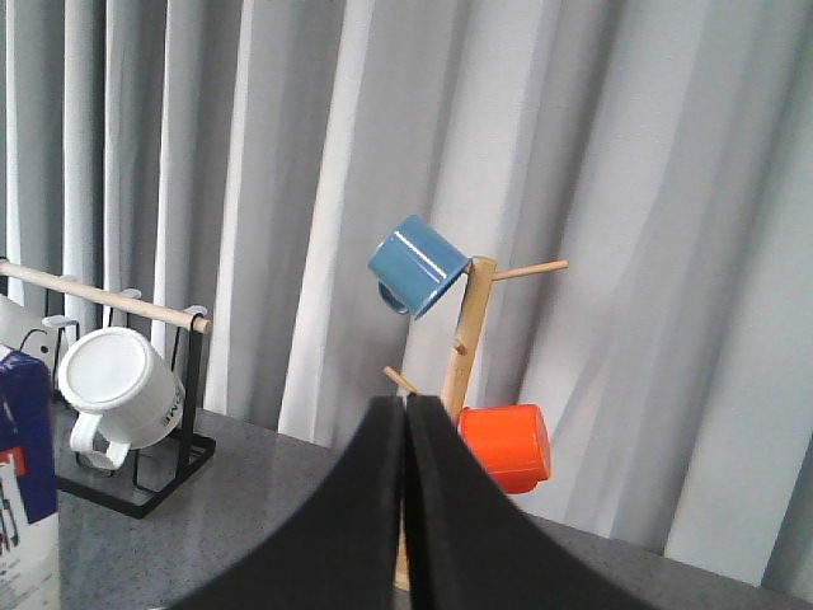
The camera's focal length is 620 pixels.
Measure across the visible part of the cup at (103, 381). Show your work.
Real span ≈ 11.6 cm
Endpoints: (77, 342), (146, 446)
Apparent span = sqrt((146 - 77)^2 + (446 - 342)^2) = 125 px
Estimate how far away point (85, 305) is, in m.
0.77
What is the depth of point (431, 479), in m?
0.08
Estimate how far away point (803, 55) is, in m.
0.55
